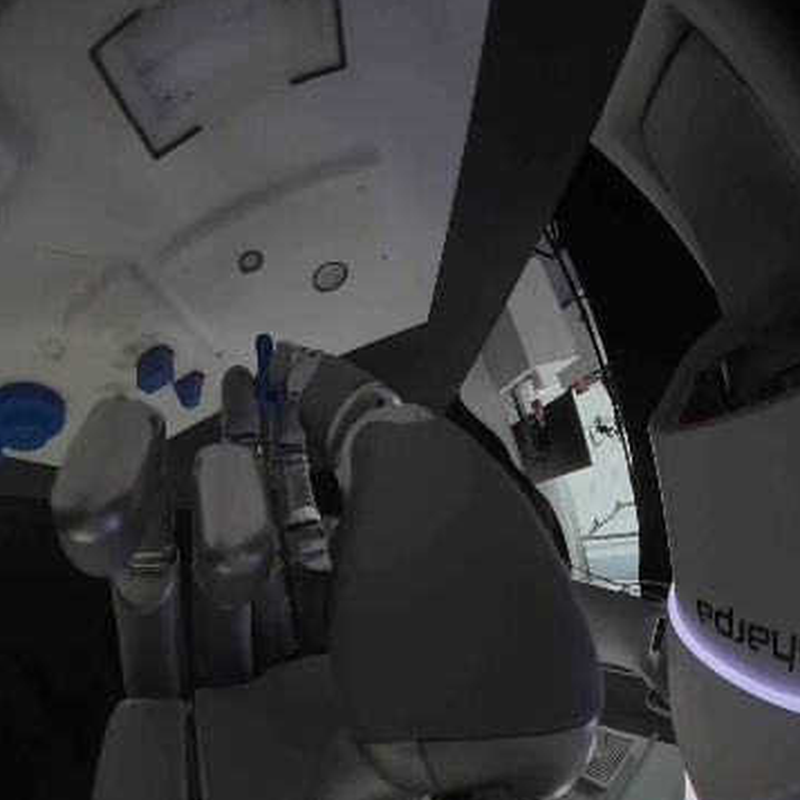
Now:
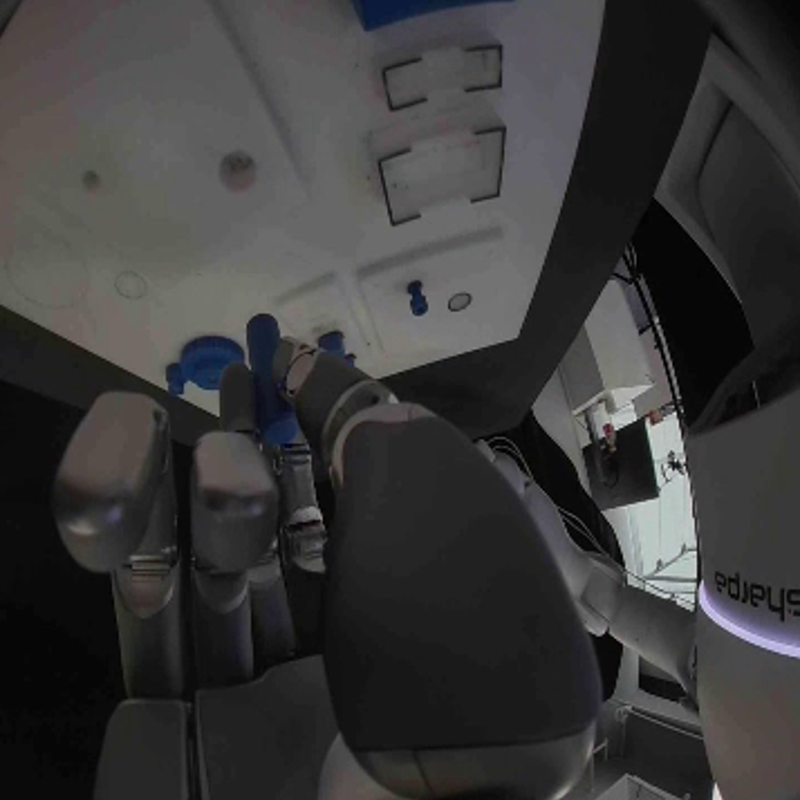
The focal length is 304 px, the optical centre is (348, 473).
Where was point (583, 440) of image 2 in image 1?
[512, 418]
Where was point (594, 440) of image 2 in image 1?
[523, 416]
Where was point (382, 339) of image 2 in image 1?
[232, 346]
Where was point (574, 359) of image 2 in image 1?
[498, 340]
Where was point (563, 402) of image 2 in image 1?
[489, 383]
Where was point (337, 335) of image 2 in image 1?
[161, 350]
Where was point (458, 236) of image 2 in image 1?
[302, 169]
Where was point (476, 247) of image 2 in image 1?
[335, 184]
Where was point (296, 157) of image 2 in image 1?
[8, 111]
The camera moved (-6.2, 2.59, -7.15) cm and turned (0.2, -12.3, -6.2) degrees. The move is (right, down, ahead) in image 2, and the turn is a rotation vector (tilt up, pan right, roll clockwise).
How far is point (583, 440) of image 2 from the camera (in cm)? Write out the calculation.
In image 1: (512, 418)
Lens distortion: too large to triangulate
Depth ≈ 147.6 cm
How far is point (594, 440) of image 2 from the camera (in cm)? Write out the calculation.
In image 1: (523, 416)
Lens distortion: too large to triangulate
Depth ≈ 140.6 cm
